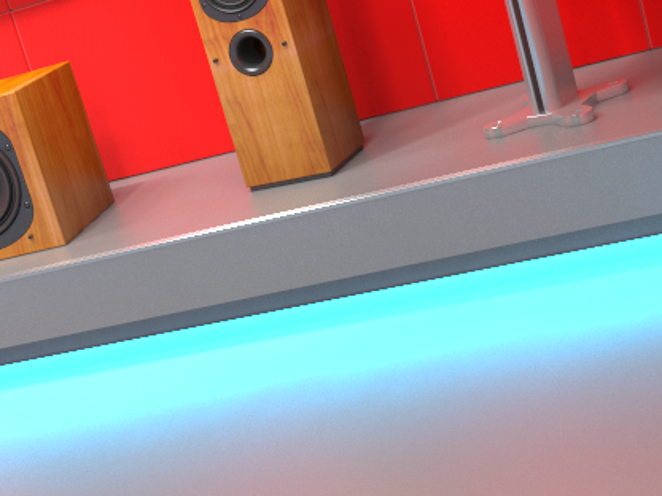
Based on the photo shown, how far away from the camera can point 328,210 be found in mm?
2769

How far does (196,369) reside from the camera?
2.83 m

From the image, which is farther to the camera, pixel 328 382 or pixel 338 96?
pixel 338 96

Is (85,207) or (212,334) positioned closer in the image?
(212,334)

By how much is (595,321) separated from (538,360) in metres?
0.16

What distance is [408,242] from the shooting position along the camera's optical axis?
2.76 metres

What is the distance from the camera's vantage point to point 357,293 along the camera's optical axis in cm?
303

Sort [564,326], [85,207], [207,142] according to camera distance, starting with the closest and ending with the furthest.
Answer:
[564,326] < [85,207] < [207,142]

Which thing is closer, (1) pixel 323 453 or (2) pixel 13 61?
(1) pixel 323 453

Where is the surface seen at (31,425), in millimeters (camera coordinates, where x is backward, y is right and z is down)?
(-2773, -598, 355)

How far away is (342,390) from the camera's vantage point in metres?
2.51

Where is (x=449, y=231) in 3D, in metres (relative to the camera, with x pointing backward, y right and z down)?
(-2.74, 0.22, -0.03)

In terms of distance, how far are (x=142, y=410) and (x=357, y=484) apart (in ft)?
2.24

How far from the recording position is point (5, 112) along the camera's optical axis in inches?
119

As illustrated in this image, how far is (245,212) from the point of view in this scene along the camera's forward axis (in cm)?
291

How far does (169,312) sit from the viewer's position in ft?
9.51

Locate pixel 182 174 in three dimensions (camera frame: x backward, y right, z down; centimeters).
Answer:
(-351, -37, -19)

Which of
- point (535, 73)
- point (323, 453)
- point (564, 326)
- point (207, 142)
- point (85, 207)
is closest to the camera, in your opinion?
point (323, 453)

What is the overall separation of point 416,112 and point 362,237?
739mm

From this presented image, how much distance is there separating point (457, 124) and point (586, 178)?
549 millimetres

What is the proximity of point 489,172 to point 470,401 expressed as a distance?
1.78 feet

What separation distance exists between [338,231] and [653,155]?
0.60 meters

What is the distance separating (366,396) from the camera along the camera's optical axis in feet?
8.05
